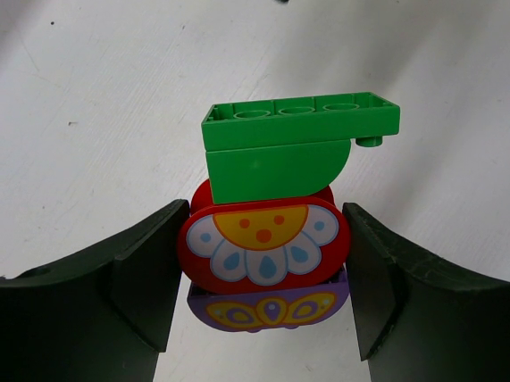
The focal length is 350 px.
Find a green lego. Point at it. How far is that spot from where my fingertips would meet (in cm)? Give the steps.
Where the fingertips would meet: pixel (265, 210), depth ~ 14.9 cm
Green lego: pixel (273, 149), depth ~ 11.2 cm
Ahead = object depth - fingertip depth = 11.2 - 14.9 = -3.7 cm
Right of the fingertips ~ 0.4 cm
Down from the fingertips ~ -2.4 cm
Straight-line distance = sqrt(ahead**2 + right**2 + down**2) = sqrt((-3.7)**2 + 0.4**2 + (-2.4)**2) = 4.4 cm
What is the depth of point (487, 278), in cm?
7.4
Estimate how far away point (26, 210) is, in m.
0.352
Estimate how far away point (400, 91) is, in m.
0.320
